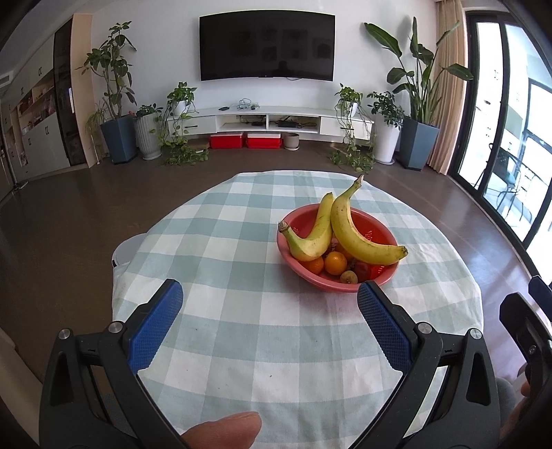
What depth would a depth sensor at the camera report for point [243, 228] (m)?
0.42 m
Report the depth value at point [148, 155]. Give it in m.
1.96 m
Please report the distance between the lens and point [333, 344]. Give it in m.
0.24 m
